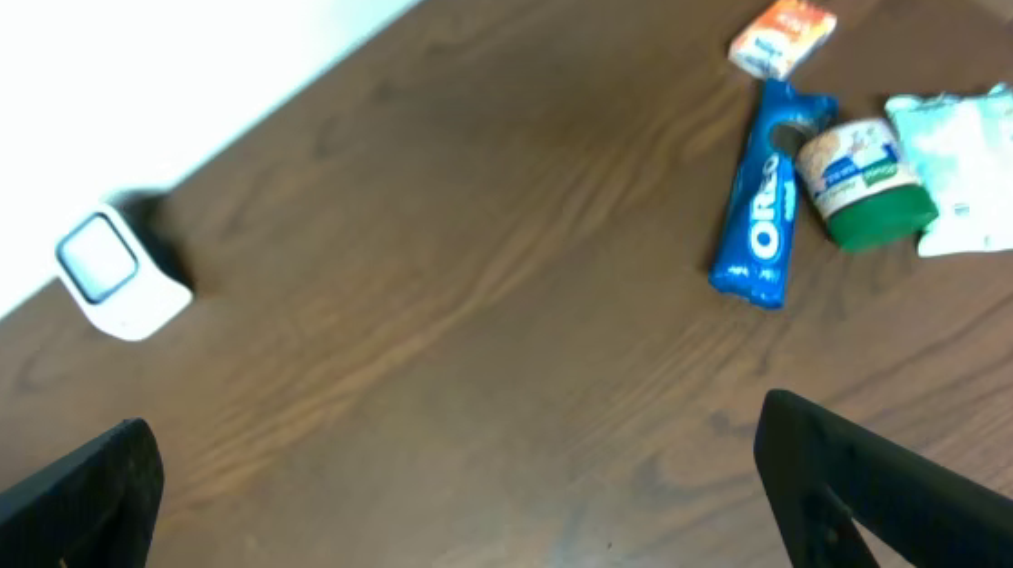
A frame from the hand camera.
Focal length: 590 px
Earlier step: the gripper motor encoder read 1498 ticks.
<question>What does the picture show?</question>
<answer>It shows a gripper's view of a wooden surface with several small packaged items on the right and a white device on the left.</answer>
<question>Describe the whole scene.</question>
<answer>A brown wood-grain surface holds a few small packaged items grouped at the upper right, including a blue Oreo packet and a jar with a green lid. A white, rounded device with a square face sits at the left, near a white area in the corner. Dark gripper fingers reach in from the lower left and lower right.</answer>
<question>Depth of the small orange packet seen at (x=783, y=39) from the viewer? Say it as you would aloud.</question>
<answer>five hundred sixteen millimetres</answer>
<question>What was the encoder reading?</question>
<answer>1498 ticks</answer>
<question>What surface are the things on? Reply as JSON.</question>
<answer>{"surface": "wood-grain surface", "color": "brown"}</answer>
<question>Wider than 20 millimetres? I mean the small orange packet seen at (x=783, y=39). Answer yes or no.</question>
<answer>yes</answer>
<question>From where this photo was taken, how far away is the round tub seen at (x=855, y=178)? Say it as you would aloud.</question>
<answer>four hundred fifty millimetres</answer>
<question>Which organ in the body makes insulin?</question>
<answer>The pancreas</answer>
